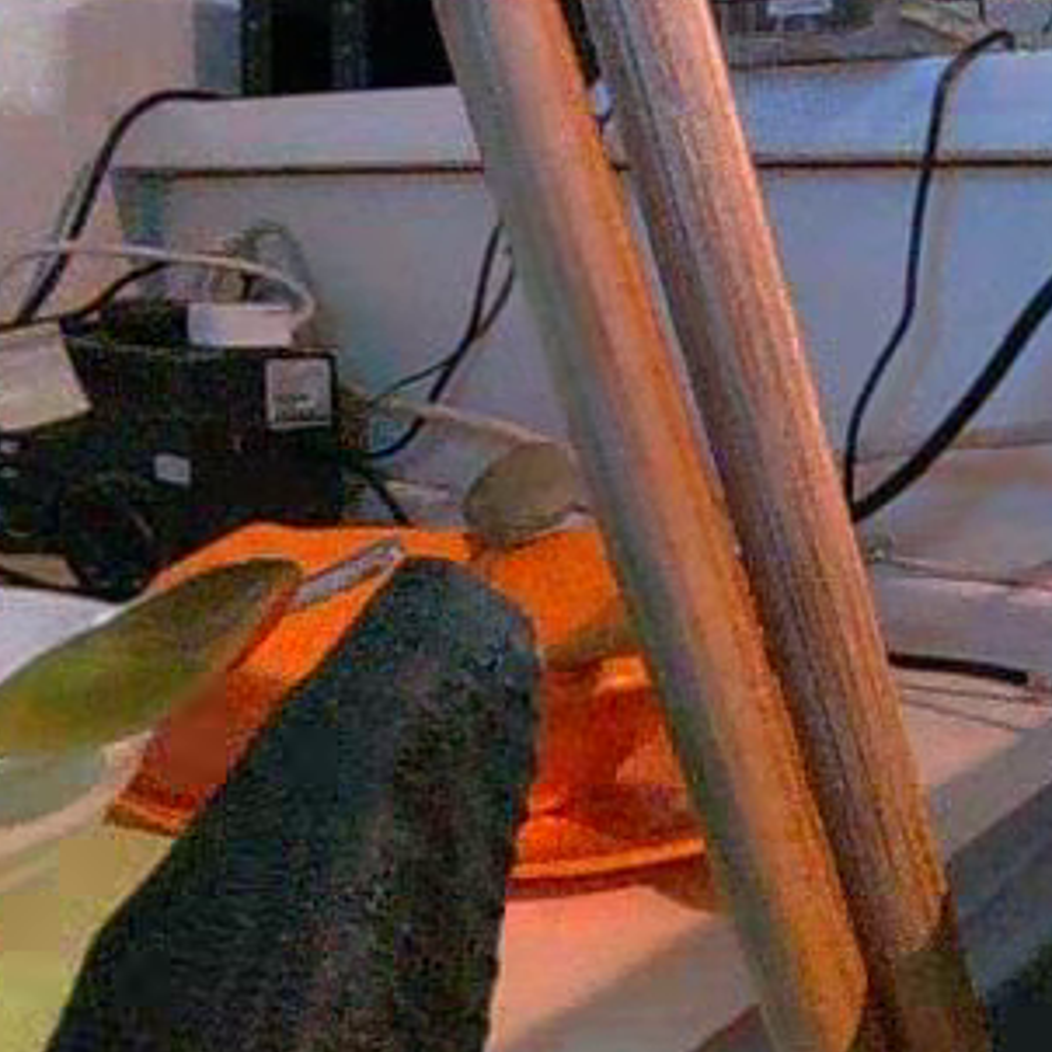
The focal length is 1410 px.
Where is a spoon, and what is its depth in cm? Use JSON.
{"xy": [95, 687], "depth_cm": 23.3}
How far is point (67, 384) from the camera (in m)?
0.642
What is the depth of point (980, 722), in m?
0.467
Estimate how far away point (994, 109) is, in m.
0.482
